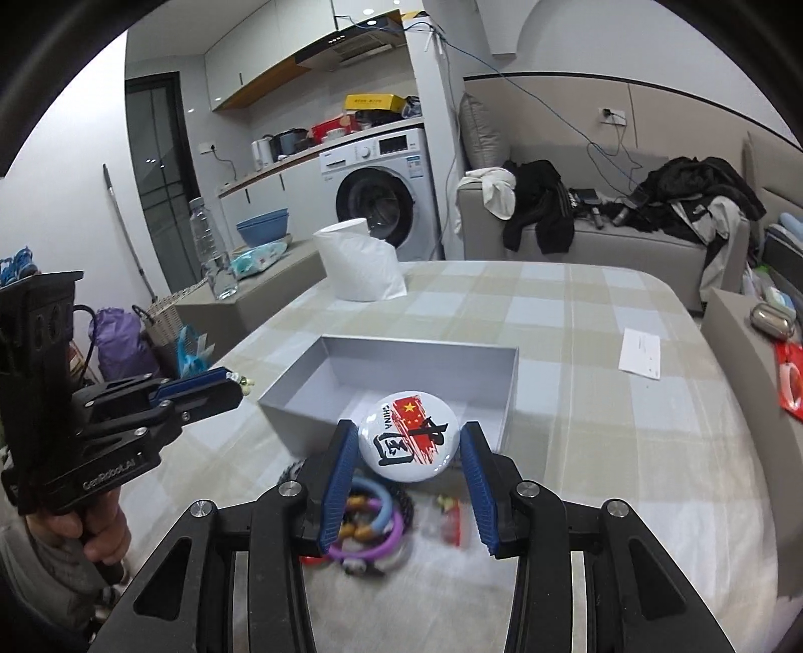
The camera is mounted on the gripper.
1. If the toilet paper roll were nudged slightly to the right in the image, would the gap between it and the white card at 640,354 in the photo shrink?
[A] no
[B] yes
[B]
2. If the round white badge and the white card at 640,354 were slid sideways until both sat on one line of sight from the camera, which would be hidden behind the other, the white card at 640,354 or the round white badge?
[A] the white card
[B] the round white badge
[A]
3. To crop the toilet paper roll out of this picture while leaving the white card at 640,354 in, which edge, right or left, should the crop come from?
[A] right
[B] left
[B]
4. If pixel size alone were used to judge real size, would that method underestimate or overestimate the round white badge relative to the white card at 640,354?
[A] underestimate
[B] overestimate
[B]
